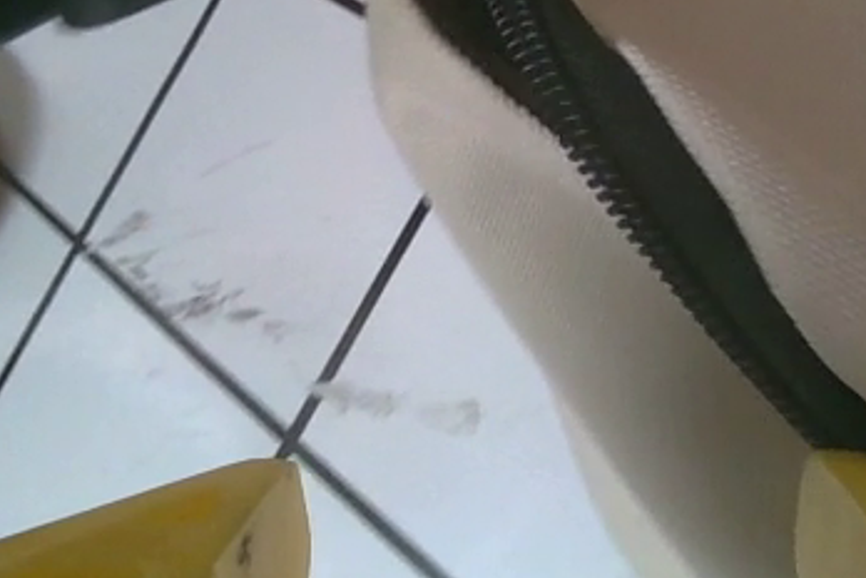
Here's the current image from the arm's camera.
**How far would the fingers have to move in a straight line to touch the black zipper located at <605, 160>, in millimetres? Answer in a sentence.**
Measured from the fingertips, the black zipper located at <605, 160> is 34 millimetres away.

